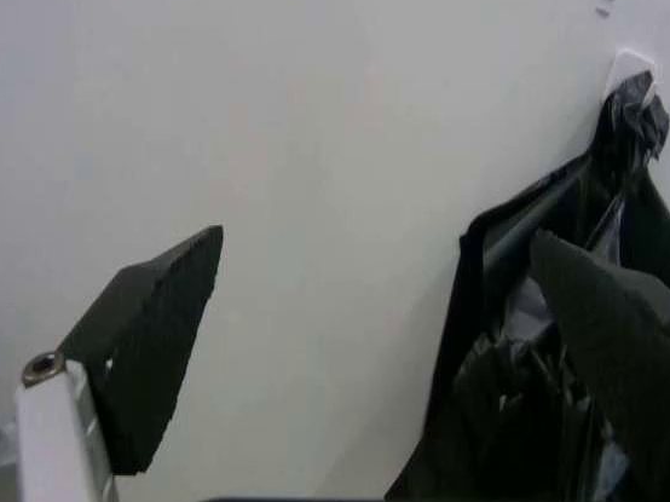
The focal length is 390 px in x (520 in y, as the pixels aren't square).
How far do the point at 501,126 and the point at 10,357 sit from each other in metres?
0.614

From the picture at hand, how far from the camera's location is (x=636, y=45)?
0.437 meters

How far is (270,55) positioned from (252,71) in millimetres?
24

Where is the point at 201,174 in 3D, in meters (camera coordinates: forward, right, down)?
(0.444, -0.151, -0.064)

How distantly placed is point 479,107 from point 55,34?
467mm

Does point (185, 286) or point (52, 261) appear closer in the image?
point (185, 286)

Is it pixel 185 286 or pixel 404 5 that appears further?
pixel 404 5

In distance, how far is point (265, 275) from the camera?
1.526ft

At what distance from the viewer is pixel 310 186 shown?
45.1cm

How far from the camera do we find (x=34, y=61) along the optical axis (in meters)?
0.418

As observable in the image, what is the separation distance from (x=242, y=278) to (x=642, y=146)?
45.5 cm

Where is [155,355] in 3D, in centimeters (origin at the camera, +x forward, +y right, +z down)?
(8.7, -4.0, 1.7)

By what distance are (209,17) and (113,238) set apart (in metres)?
0.217

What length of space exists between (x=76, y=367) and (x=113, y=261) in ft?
1.437

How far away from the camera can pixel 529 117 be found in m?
0.447

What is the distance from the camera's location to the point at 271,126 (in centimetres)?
43.8

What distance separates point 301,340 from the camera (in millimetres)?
480

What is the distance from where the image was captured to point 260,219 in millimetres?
455

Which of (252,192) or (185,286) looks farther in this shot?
(252,192)

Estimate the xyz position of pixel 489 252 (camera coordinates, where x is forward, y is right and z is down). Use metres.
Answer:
(0.422, 0.168, 0.001)

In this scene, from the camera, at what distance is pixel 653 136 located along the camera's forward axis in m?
0.410
